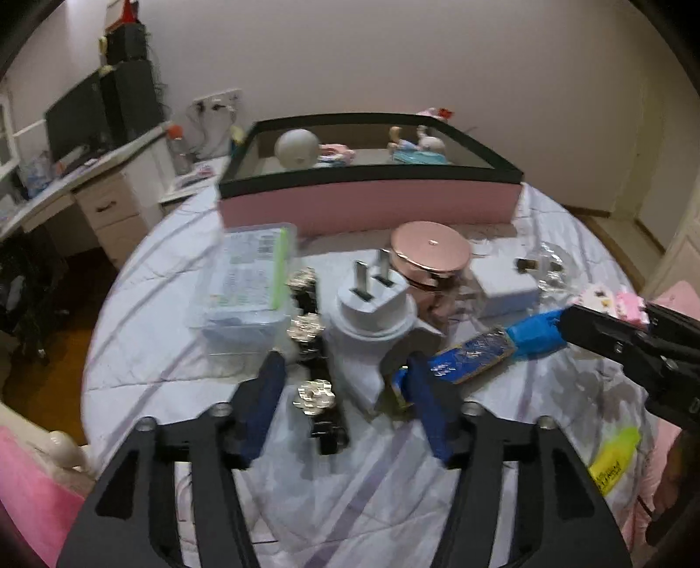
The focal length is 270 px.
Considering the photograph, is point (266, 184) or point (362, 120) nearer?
point (266, 184)

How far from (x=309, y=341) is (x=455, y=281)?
80 mm

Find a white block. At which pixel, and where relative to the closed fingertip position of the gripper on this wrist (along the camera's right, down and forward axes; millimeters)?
(503,284), offset (105, -37, 24)

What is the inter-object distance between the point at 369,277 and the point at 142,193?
3.517ft

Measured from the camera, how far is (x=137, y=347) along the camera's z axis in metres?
0.140

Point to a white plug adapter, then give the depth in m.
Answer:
(372, 315), 0.105 m

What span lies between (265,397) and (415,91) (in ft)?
4.805

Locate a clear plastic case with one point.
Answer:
(245,284)

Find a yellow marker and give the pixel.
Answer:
(613, 459)

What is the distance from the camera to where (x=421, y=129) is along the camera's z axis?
0.310 meters

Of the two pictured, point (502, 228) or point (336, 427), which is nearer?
point (336, 427)

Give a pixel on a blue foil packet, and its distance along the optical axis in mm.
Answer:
[473, 354], 129 mm

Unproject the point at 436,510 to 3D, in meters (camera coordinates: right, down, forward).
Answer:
(0.041, 0.098, 0.083)

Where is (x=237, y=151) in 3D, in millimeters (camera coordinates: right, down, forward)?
(-107, -138, 234)

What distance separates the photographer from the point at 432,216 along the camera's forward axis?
224mm

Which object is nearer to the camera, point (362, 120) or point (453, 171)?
point (453, 171)

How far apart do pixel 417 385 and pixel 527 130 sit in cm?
191.8

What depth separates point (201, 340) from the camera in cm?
14.8

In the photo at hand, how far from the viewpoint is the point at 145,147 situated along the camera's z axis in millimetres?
750

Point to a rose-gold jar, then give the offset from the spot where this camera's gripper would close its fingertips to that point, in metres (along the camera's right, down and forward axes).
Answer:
(431, 258), offset (0.044, -0.049, -0.001)

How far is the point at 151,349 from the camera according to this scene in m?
0.141

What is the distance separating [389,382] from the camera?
0.402ft

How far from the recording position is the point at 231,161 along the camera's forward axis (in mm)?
212
